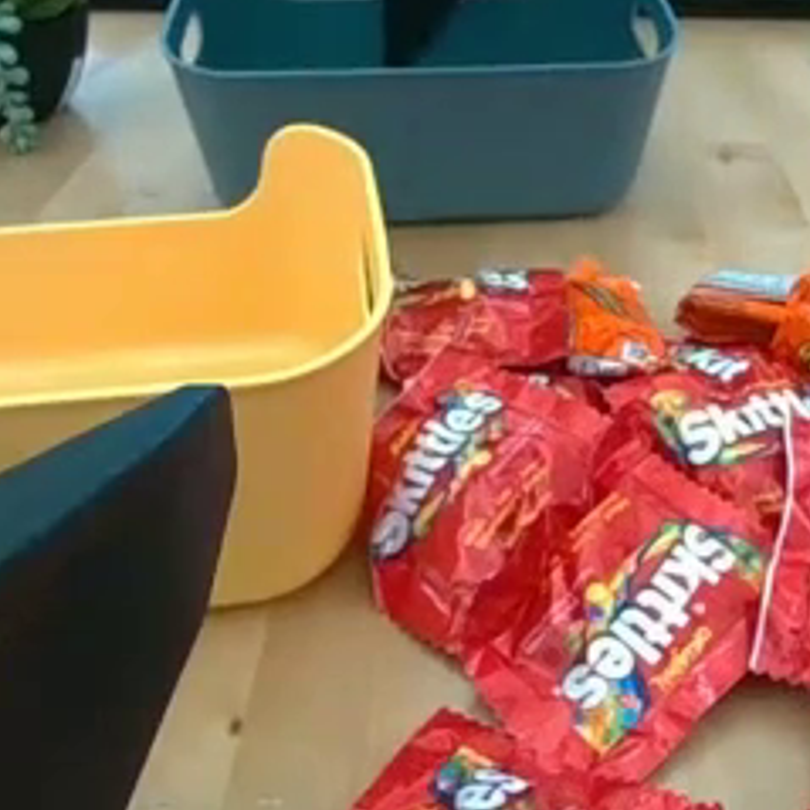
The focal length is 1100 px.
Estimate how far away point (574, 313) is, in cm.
36.8
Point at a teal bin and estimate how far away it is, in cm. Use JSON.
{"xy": [503, 130], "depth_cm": 43.1}
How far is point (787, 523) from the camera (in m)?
0.27
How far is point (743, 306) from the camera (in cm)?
37.3
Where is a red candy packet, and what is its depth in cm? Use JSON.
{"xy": [615, 662], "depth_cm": 25.3}
